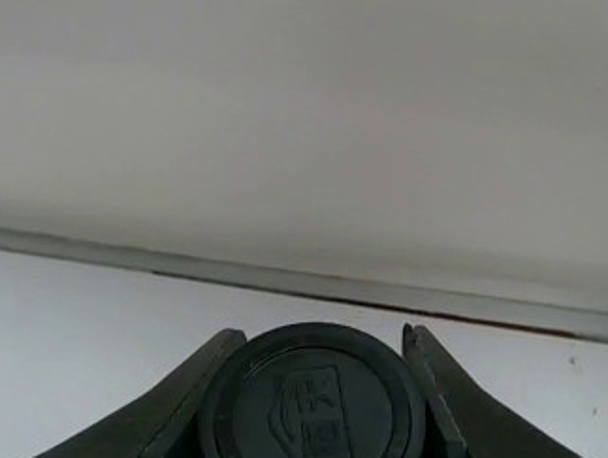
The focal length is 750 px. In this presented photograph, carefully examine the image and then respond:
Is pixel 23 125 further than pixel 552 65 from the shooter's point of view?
Yes

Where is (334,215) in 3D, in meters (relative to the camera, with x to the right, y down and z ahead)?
(0.025, -0.010, 0.598)

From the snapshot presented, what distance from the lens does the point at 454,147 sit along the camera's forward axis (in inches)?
19.97

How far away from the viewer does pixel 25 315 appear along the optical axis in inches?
25.41

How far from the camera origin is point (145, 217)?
64.2 centimetres

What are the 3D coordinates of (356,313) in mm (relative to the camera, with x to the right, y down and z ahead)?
(47, 74, 648)

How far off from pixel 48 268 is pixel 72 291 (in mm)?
33

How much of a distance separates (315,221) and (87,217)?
0.203 m

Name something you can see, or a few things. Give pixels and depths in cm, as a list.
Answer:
- cap (311, 445): 10.4 cm

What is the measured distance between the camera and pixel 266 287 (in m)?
0.664

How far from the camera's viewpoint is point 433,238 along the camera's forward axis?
60.2 centimetres

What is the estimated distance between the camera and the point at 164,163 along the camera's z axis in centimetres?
57.4

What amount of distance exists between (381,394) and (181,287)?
22.28 inches

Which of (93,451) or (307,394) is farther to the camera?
(307,394)

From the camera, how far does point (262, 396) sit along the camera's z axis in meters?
0.110

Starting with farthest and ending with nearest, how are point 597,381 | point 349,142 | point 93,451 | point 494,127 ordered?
point 597,381, point 349,142, point 494,127, point 93,451

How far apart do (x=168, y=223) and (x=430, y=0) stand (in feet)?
1.060

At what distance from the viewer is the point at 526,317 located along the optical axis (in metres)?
0.646
